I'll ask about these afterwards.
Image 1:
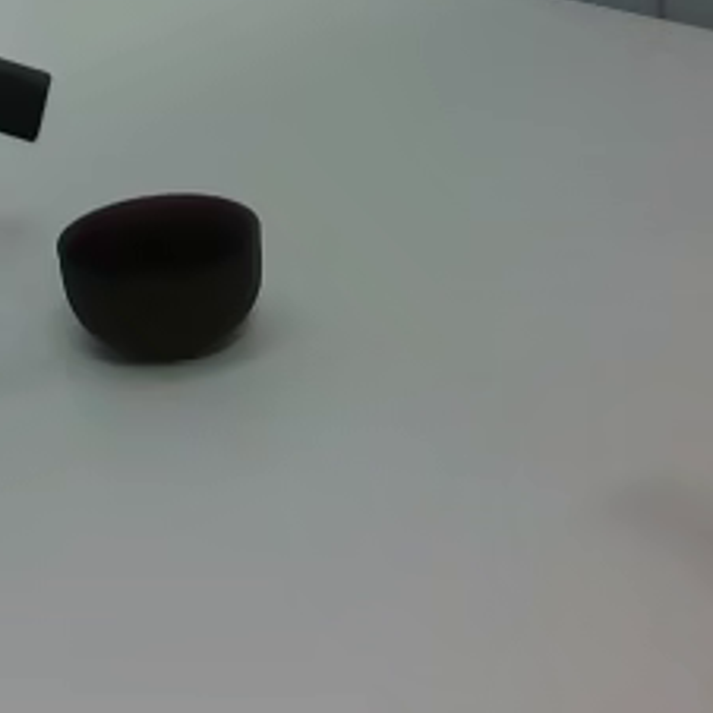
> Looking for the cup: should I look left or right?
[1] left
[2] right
1
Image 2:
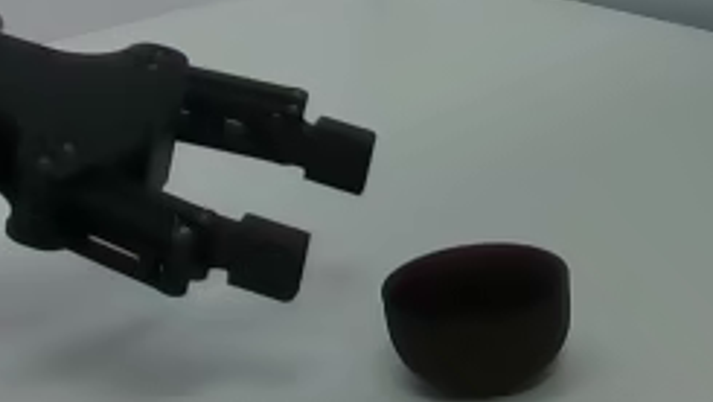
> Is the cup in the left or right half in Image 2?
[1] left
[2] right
2
